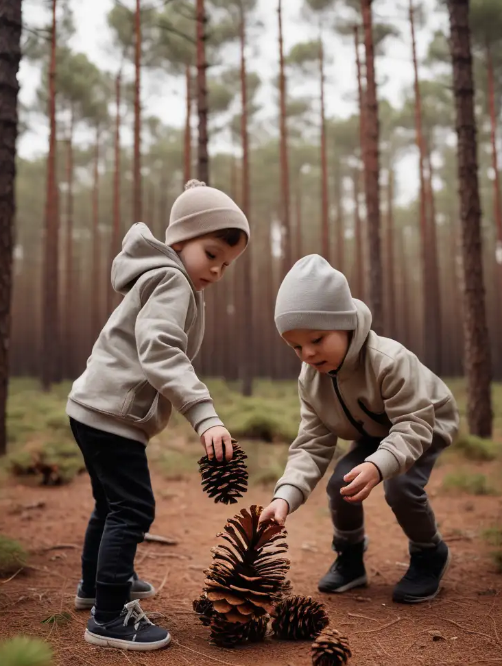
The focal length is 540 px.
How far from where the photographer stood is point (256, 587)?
81.5 inches

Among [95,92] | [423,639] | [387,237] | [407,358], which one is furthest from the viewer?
[387,237]

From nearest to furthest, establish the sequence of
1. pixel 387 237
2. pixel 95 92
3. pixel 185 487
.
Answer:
pixel 185 487, pixel 95 92, pixel 387 237

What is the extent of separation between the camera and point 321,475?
2572 millimetres

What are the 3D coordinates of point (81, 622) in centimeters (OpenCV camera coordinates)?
(-74, 127, 230)

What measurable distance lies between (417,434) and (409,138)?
19.5 meters

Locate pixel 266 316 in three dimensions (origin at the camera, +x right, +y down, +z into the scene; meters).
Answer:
(0.63, -0.64, 21.97)

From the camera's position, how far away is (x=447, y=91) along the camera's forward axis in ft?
53.5

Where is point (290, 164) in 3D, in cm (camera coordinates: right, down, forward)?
(152, -647, 2102)

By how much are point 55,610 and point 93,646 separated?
491 millimetres

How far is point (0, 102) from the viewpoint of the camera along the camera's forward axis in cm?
583

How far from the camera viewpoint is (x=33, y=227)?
78.9 feet

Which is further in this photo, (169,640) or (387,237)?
(387,237)

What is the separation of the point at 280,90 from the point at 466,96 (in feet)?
24.1

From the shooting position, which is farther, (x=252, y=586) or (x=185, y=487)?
(x=185, y=487)

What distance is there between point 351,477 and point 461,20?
730 cm

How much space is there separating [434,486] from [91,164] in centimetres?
1804

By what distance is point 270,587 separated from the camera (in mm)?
2077

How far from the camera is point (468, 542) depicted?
11.8 feet

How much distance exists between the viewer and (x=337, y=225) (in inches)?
757

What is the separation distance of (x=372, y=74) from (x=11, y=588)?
9.99 m

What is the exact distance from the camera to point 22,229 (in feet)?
80.3

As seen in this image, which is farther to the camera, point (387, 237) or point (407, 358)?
point (387, 237)
